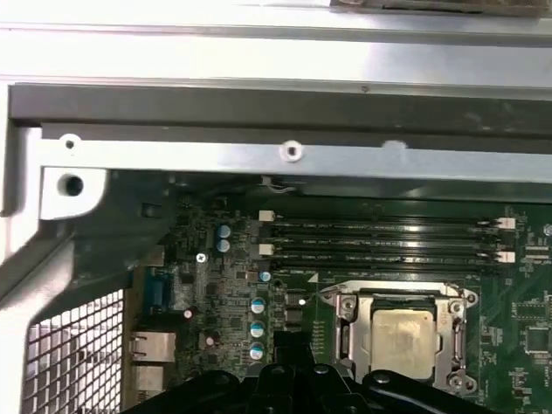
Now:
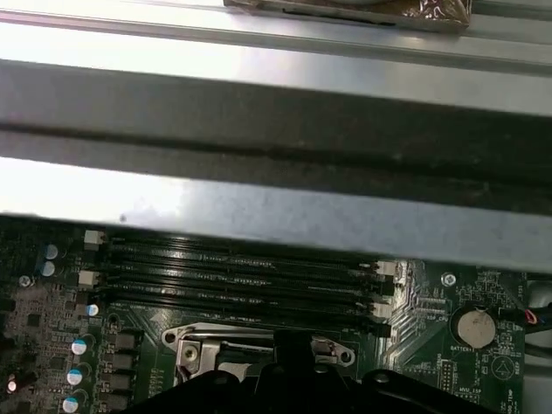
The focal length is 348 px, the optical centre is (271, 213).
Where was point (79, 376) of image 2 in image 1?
[260, 330]
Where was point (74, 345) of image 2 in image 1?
[254, 306]
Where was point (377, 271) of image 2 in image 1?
[498, 225]
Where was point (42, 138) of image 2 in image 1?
[526, 141]
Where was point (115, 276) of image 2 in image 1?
[279, 247]
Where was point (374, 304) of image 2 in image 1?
[497, 253]
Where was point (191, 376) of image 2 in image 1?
[350, 323]
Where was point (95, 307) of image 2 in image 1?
[267, 273]
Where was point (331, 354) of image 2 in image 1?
[460, 296]
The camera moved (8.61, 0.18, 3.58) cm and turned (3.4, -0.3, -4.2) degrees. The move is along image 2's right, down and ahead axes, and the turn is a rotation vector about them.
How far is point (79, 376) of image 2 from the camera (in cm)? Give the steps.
Match in image 1: (260, 330)
Lens distortion: small
Corrected for the turn = (260, 330) rotated by (-3.4, 0.3, 4.2) degrees = (252, 352)
Shift in x = 252 - 79 = 173 px
Pixels from centre = 252 - 271 = -19 px
Depth = (focal length · move right - pixels from centre · move ahead) / shift = (348 · 8.61 - (-19) · 3.58) / 173 = (2996.28 - (-68.02)) / 173 = 3064.3 / 173 = 17.7 cm
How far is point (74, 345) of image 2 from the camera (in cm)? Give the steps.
Match in image 1: (254, 306)
Lens distortion: small
Corrected for the turn = (254, 306) rotated by (-3.4, 0.3, 4.2) degrees = (248, 327)
Shift in x = 248 - 74 = 174 px
Pixels from centre = 248 - 271 = -23 px
Depth = (focal length · move right - pixels from centre · move ahead) / shift = (348 · 8.61 - (-23) · 3.58) / 174 = (2996.28 - (-82.34)) / 174 = 3078.62 / 174 = 17.7 cm
